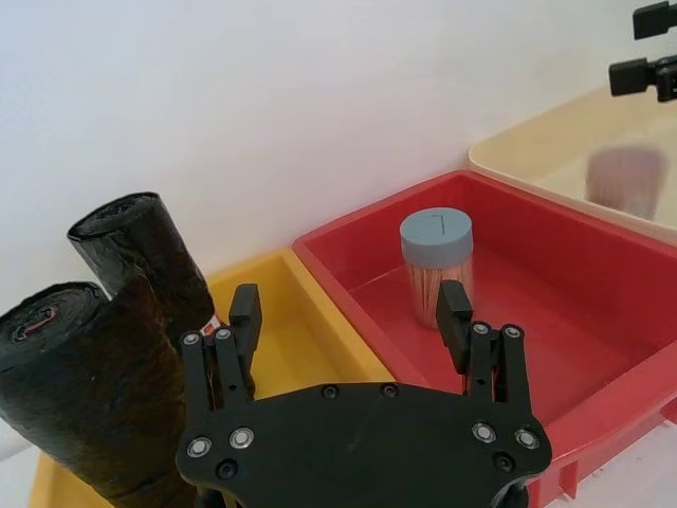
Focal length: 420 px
(1) Under 7 in from the camera, the garbage bag at (89, 397)? Write 1 for yes and 0 for no.
Solution: 1
(2) Which lies at the greater depth: the spot at pixel (640, 104) or the spot at pixel (388, 360)? Answer in a sentence.
Solution: Given the spot at pixel (640, 104) and the spot at pixel (388, 360), the farther one from the lens is the spot at pixel (640, 104).
(3) Guess how far the taller roll at (142, 254) is from the lens. Measure in inches. Answer in a sentence.
Solution: The taller roll at (142, 254) appears at a camera distance of 8.7 in.
(4) Determine the additional camera distance of the spot at pixel (593, 28) over the spot at pixel (80, 355). Measure in inches. Answer in a sentence.
Solution: From the viewpoint, the spot at pixel (593, 28) is farther than the spot at pixel (80, 355) by approximately 12.1 in.
